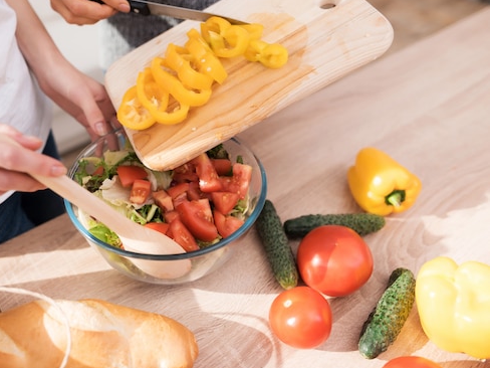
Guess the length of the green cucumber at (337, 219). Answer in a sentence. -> The true length of the green cucumber at (337, 219), not its pixel size, is 12.0 centimeters.
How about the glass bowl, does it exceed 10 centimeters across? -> yep
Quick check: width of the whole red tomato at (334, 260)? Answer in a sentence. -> The whole red tomato at (334, 260) is approximately 7.9 centimeters in width.
